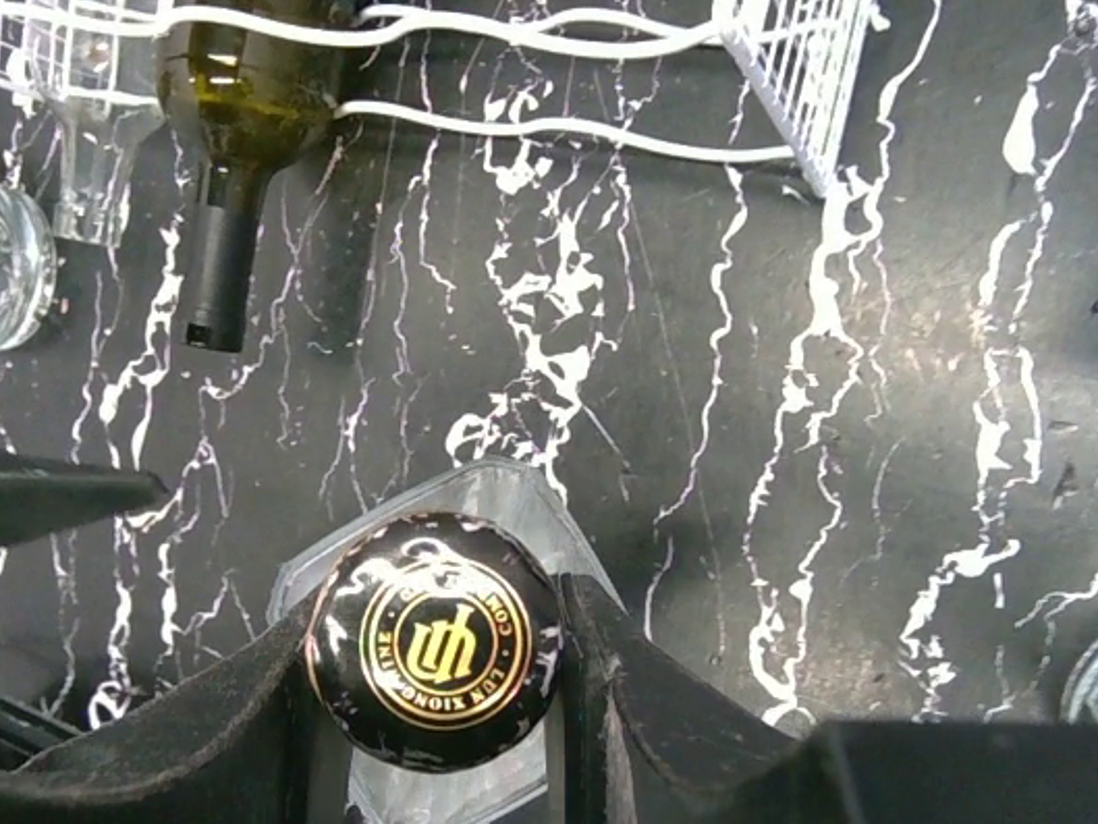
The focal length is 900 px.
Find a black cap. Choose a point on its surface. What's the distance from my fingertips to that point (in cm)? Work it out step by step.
Where the fingertips would meet: at (458, 593), depth: about 14.9 cm
Black cap: at (434, 642), depth: about 11.7 cm
Forward = object depth - fingertip depth = 11.7 - 14.9 = -3.2 cm
Right of the fingertips: about -0.1 cm
Down from the fingertips: about 0.3 cm
Distance = sqrt(forward^2 + right^2 + down^2) = sqrt((-3.2)^2 + (-0.1)^2 + 0.3^2) = 3.2 cm
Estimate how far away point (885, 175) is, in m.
0.306
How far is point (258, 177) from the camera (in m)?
0.368
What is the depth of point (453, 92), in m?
0.378
